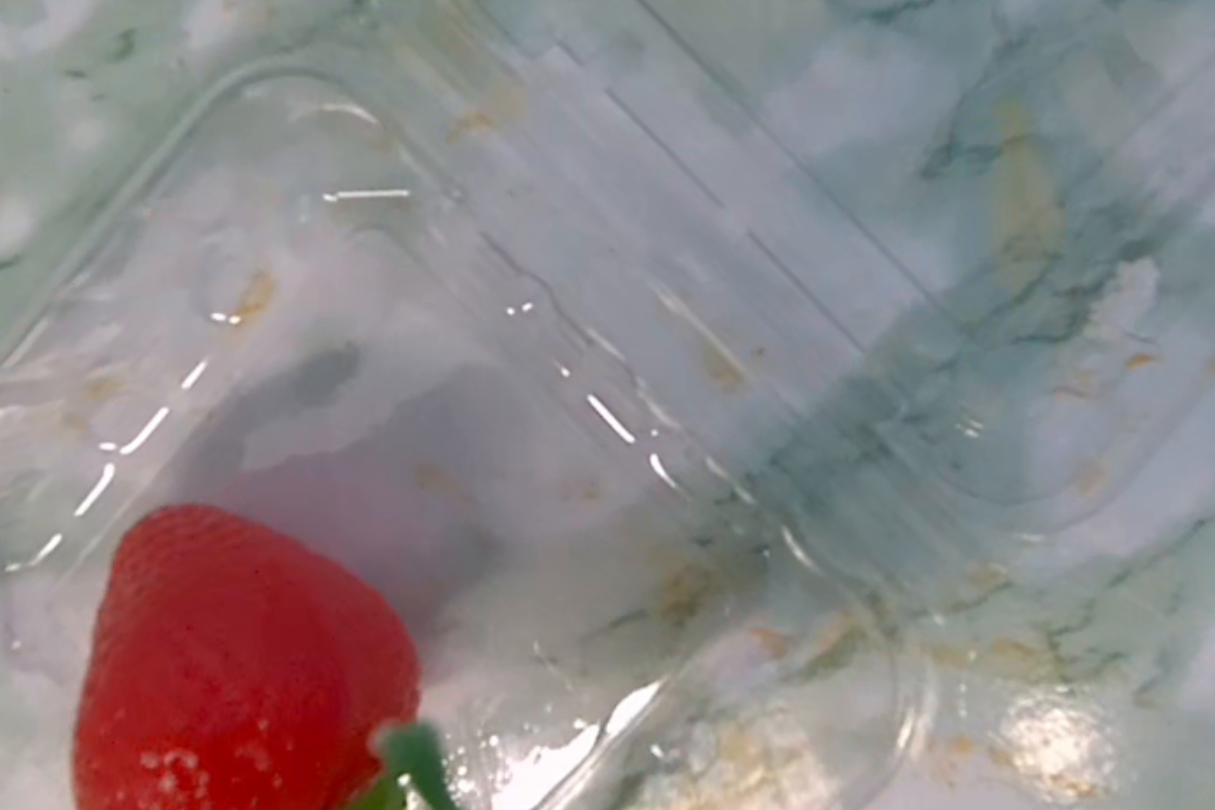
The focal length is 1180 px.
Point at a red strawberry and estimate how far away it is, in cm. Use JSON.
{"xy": [252, 668], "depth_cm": 12.5}
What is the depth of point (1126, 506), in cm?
15.3
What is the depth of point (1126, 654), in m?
0.154
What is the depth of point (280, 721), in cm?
12.4
